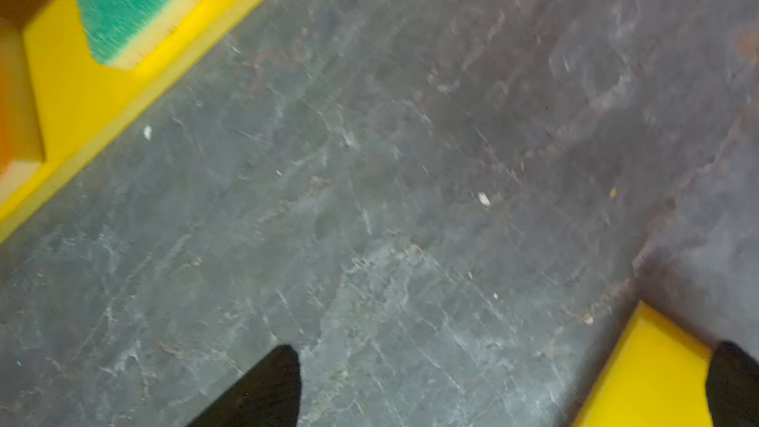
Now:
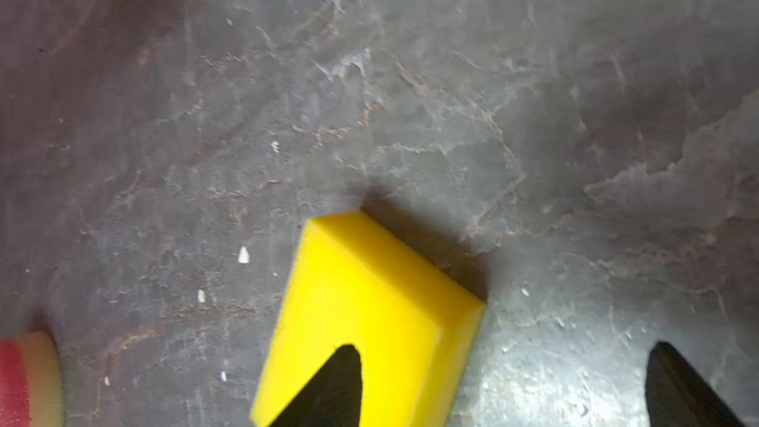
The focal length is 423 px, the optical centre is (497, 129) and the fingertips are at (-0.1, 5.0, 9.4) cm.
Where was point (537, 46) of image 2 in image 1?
[240, 298]
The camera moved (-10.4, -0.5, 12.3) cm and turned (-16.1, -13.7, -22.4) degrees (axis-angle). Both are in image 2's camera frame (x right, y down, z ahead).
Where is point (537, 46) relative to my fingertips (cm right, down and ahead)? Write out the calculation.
Same point in image 1: (240, 298)
Lens distortion: small
Without the rotation = (240, 298) rotated by (16.1, 13.7, 22.4) degrees = (352, 88)
Disparity in x = 352 - 537 = -185 px
Pixels from centre = 352 - 497 = -145 px
Depth = (focal length · move right - pixels from centre · move ahead) / disparity = (423 · (-10.4) - (-145) · 12.3) / (-185) = (-4399.2 - (-1783.5)) / (-185) = -2615.7 / (-185) = 14.1 cm
Right of the camera ≈ 1.3 cm
Down from the camera ≈ -2.6 cm
From the fingertips = (right, down, depth) - fingertips = (1.3, -2.6, 14.1) - (-0.1, 5.0, 9.4) = (1.4, -7.6, 4.7) cm
Between the fingers? no
